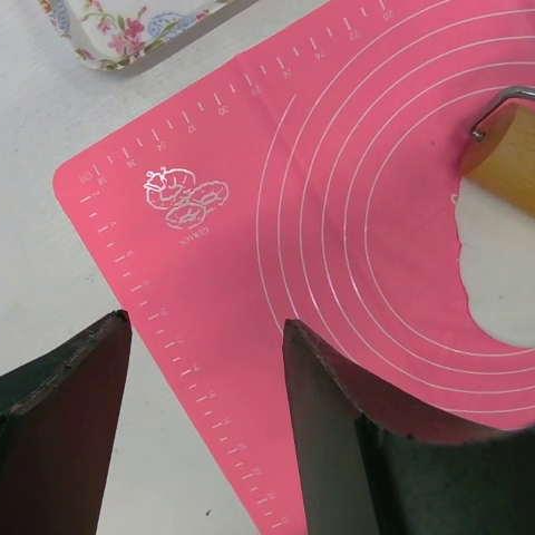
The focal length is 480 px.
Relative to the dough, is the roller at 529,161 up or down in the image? up
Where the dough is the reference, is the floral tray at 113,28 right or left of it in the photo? left
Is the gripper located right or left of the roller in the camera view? left
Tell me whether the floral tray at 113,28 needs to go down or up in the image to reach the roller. down
